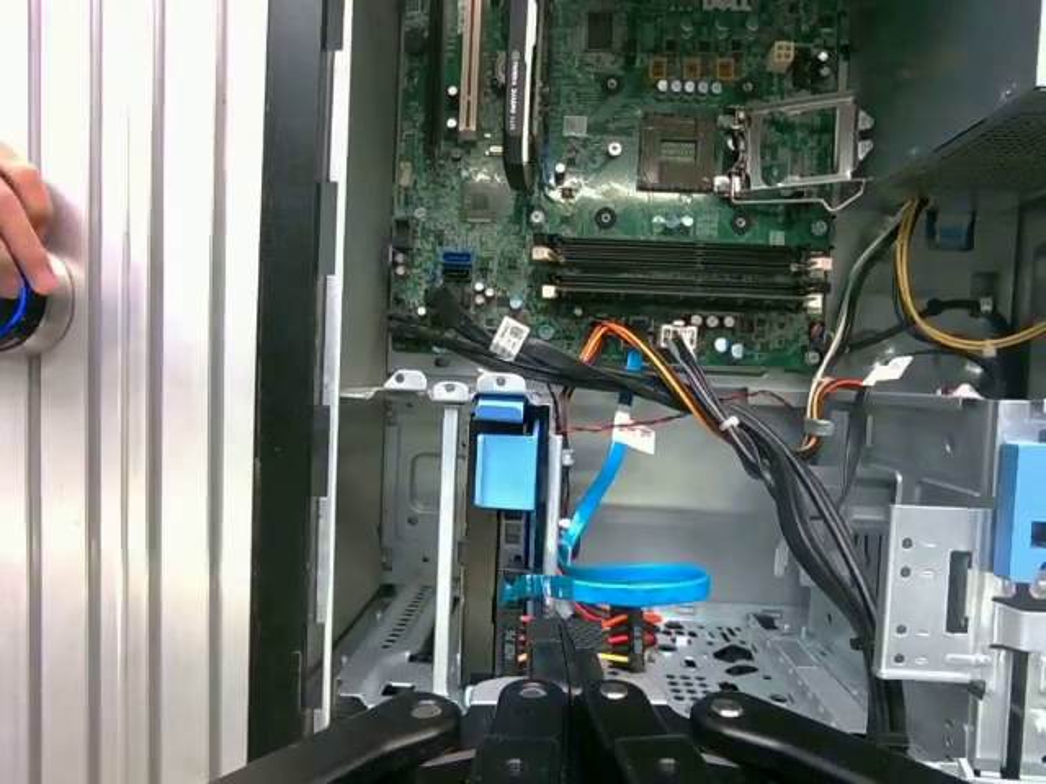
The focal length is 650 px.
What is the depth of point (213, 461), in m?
0.40
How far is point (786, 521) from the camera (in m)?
0.27
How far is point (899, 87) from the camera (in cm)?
30.4
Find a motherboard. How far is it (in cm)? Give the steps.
Position in the image: (572, 146)
Endpoints: (398, 161), (803, 185)
Span in the image = √((803 - 398)² + (185 - 161)²) = 406 px
Physical span ≈ 22.1 cm
Distance from the camera = focal length × physical span / span in the image = 650 × 22.1 / 406 = 35.4 cm
